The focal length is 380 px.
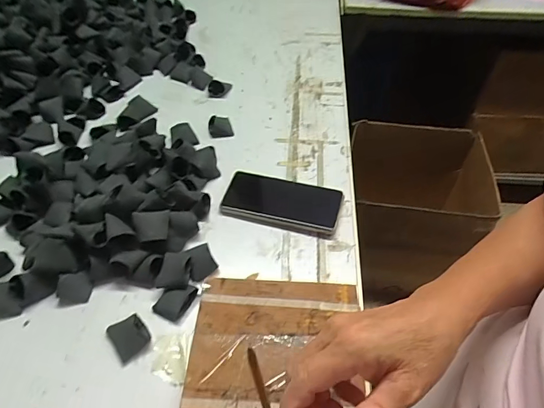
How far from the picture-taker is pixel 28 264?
45.4 cm

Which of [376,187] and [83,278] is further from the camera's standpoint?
[376,187]

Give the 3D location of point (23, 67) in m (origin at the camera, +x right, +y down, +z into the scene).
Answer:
(-0.426, -0.235, 0.668)

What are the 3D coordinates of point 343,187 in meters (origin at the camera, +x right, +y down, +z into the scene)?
(0.106, -0.024, 0.559)

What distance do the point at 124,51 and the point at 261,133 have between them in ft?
1.096

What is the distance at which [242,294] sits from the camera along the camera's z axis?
0.443m

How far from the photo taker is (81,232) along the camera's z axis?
17.52 inches

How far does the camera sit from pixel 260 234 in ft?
1.667

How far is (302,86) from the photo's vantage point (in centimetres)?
72.9

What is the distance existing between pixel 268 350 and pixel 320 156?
0.322 meters

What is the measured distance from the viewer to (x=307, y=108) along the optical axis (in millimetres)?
696

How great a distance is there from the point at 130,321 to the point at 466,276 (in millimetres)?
343

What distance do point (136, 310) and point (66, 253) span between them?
0.105m

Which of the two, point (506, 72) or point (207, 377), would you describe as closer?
point (207, 377)

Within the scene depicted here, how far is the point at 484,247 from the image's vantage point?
31.9 centimetres

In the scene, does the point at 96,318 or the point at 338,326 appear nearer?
the point at 338,326

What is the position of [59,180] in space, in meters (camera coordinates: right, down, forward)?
(-0.294, -0.033, 0.538)

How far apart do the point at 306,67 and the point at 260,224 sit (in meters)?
0.391

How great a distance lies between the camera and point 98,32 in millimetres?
779

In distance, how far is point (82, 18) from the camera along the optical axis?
2.515 ft

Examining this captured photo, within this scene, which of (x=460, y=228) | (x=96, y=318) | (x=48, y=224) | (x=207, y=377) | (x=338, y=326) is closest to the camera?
(x=338, y=326)

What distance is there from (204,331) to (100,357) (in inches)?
4.47

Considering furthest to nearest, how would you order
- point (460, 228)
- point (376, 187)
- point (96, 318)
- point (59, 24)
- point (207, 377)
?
point (376, 187) > point (460, 228) > point (59, 24) > point (96, 318) > point (207, 377)
